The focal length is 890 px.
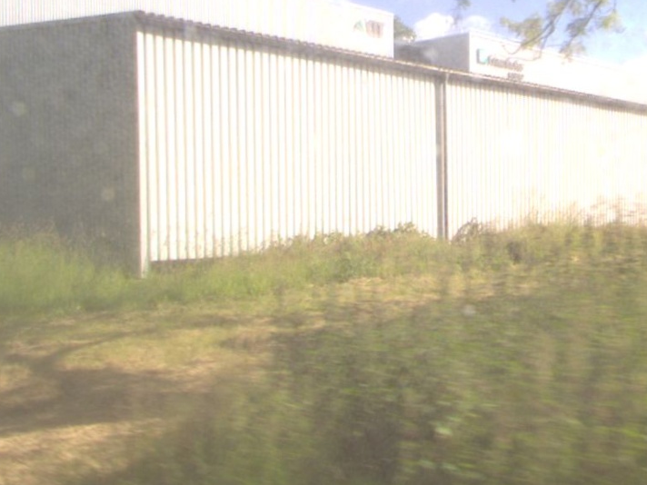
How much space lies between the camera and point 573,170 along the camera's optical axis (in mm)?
23827

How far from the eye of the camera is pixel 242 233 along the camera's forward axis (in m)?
16.2

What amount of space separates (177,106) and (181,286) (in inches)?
148

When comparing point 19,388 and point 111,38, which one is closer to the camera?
point 19,388

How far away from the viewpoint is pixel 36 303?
465 inches

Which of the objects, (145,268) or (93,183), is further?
(93,183)

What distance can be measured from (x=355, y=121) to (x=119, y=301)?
7523 mm

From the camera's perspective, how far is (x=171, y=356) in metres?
8.33

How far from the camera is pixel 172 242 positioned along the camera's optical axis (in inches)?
599

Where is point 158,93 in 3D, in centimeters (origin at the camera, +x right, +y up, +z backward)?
(-265, 236, -1507)

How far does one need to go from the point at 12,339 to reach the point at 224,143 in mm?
7328

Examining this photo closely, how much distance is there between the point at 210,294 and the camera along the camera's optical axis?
13.0 metres

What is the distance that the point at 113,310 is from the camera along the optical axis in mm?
11451

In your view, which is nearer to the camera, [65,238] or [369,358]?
[369,358]

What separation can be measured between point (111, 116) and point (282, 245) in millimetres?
3634

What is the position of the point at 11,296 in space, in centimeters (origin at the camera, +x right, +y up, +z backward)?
(-407, -68, -1247)

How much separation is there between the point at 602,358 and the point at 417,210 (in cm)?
1491

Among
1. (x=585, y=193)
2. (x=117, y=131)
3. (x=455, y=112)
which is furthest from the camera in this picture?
(x=585, y=193)

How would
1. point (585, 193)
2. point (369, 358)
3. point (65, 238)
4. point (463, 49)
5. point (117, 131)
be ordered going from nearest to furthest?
point (369, 358) → point (65, 238) → point (117, 131) → point (585, 193) → point (463, 49)

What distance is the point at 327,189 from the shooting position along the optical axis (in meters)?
17.6

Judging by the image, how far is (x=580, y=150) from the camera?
24.0 m

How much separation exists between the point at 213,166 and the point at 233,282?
316cm

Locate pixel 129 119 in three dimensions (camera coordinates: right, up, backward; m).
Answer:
(-3.14, 1.95, -15.16)
